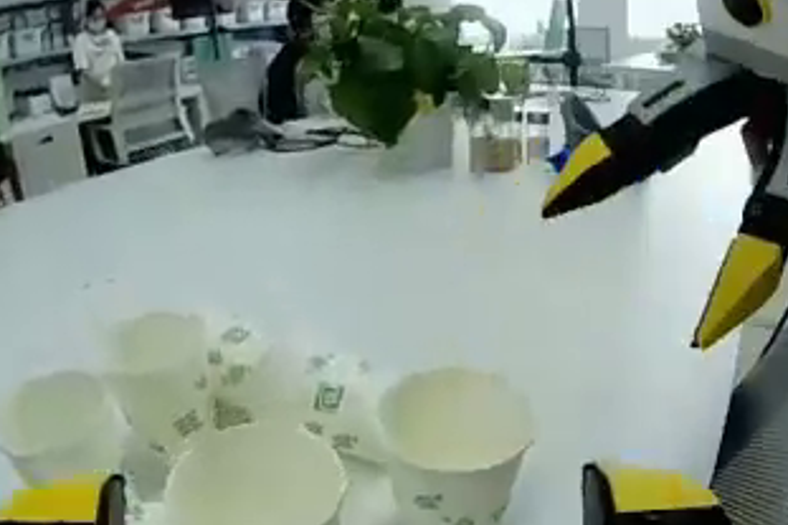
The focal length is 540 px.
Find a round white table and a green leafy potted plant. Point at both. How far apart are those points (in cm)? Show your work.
Round white table: at (363, 265), depth: about 58.0 cm
Green leafy potted plant: at (401, 72), depth: about 82.5 cm
Gap across the image: about 29.3 cm
Depth gap = 82.5 - 58.0 = 24.5 cm
Total distance = sqrt(gap across the image^2 + depth gap^2) = sqrt(29.3^2 + 24.5^2) = 38.2 cm
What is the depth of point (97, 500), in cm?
8.9
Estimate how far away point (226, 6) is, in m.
4.084
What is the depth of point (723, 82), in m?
0.217
